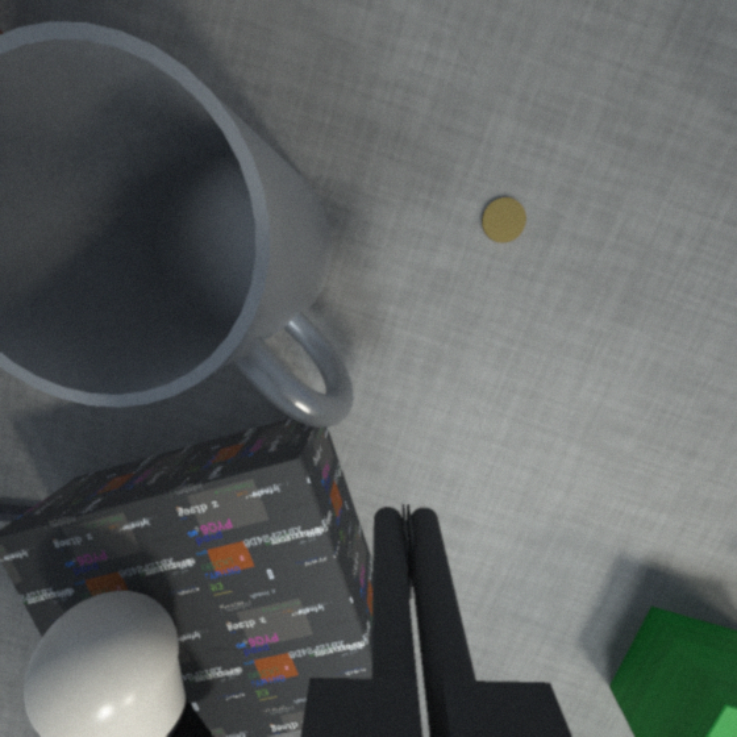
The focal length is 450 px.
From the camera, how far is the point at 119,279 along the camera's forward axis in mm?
166

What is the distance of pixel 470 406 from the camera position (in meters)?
0.212

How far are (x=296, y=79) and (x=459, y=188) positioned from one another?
79 millimetres

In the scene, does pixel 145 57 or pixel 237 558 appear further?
pixel 237 558

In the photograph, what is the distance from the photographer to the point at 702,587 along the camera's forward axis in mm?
229

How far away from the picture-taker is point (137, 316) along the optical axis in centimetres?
16.4

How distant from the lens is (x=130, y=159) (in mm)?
155

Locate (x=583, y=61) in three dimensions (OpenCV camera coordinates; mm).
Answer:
(84, -120, 178)

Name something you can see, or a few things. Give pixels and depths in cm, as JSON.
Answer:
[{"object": "coin", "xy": [503, 220], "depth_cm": 19.1}, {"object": "bulb", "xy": [111, 673], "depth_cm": 14.3}, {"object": "cube", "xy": [679, 678], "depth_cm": 20.4}, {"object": "box", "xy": [217, 566], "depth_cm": 17.6}, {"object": "mug", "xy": [149, 232], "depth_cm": 19.0}]

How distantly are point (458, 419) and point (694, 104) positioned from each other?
158 mm

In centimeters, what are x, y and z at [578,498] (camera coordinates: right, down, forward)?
(10.2, 6.3, 22.0)

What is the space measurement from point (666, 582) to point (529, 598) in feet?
0.223

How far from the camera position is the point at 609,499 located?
22.0 centimetres

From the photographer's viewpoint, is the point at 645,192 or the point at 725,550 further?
the point at 725,550

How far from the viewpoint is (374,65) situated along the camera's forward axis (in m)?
0.181

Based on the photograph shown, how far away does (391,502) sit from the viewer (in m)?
0.226

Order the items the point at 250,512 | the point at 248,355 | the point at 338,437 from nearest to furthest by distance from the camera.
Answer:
the point at 248,355 → the point at 250,512 → the point at 338,437

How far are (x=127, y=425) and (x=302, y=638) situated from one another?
0.128 metres
